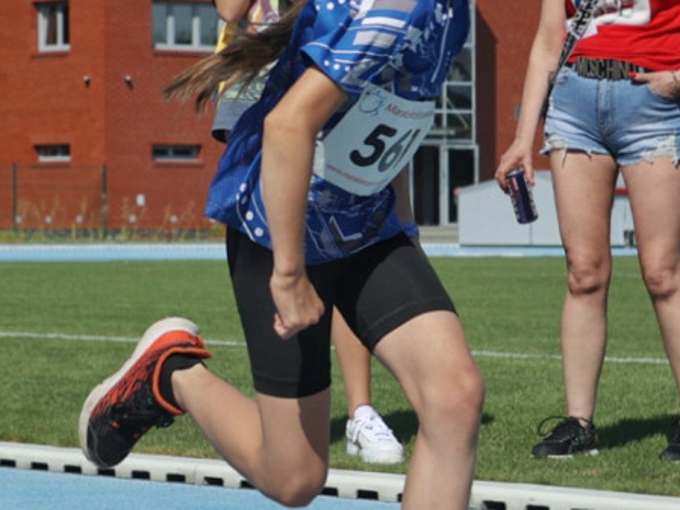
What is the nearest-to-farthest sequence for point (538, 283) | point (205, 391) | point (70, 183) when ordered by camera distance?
point (205, 391) → point (538, 283) → point (70, 183)

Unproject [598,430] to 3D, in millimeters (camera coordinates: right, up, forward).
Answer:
(1133, -769, 9320)

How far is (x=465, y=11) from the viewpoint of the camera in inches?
194

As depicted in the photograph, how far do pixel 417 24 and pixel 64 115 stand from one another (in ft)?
185

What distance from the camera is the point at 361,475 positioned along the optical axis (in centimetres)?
792

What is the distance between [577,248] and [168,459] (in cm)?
185

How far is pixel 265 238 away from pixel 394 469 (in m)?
3.40

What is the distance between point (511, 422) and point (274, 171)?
17.0ft

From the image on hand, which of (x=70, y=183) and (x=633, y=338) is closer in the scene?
(x=633, y=338)

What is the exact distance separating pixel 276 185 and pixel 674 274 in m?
4.01

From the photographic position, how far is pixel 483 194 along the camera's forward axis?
43.7 meters

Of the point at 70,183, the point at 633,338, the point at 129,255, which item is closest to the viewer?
the point at 633,338

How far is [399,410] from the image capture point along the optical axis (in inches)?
408

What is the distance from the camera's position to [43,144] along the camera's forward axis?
6122cm

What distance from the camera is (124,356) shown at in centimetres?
1396

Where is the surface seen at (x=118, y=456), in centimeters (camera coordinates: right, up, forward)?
(-62, -56, 598)

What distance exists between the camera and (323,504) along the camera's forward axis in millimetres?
7586

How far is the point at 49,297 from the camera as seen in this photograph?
2234 centimetres

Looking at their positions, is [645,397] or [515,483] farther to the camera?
[645,397]

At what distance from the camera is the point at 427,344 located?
4.81m

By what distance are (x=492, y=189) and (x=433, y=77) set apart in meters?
38.9

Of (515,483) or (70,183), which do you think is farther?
(70,183)

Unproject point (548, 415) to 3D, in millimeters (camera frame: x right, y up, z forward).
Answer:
(981, -754, 10001)
